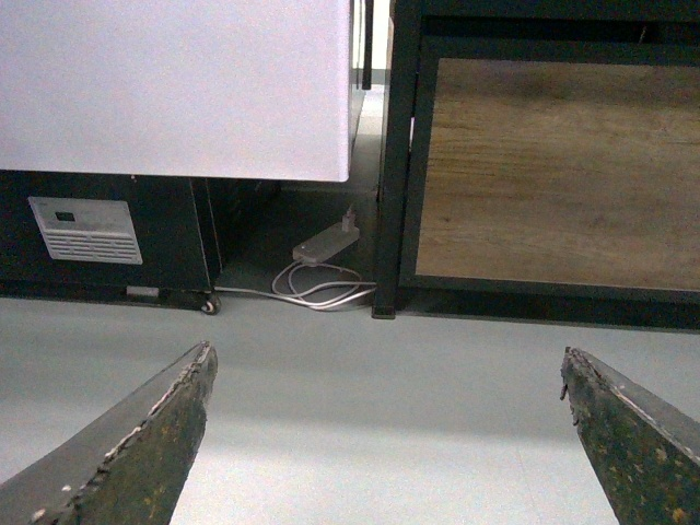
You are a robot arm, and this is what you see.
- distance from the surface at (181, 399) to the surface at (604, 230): 933 mm
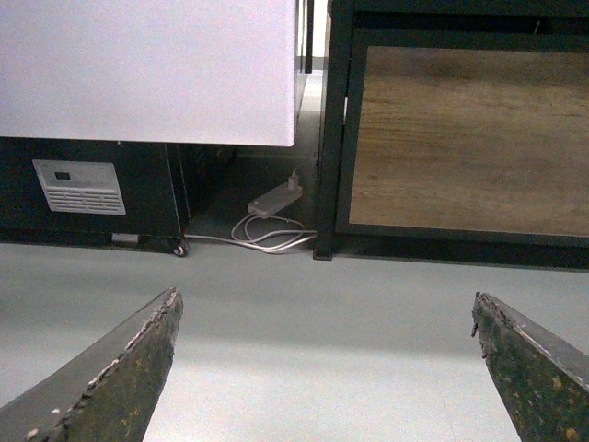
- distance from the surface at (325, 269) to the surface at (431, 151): 385 mm
